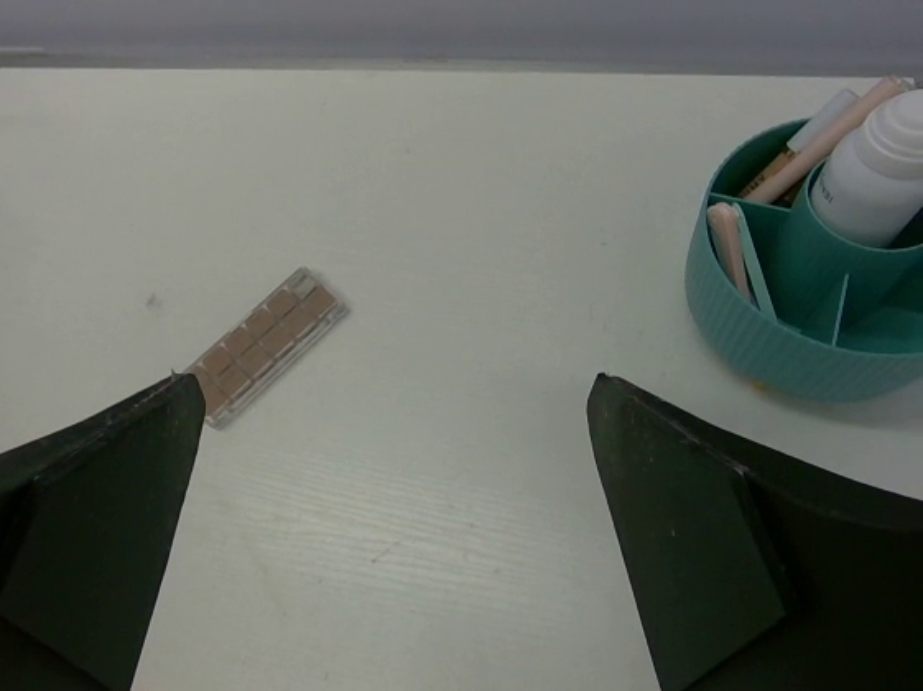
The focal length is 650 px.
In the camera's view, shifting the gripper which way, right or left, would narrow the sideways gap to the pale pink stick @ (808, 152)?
right
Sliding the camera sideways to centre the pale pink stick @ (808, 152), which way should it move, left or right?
right
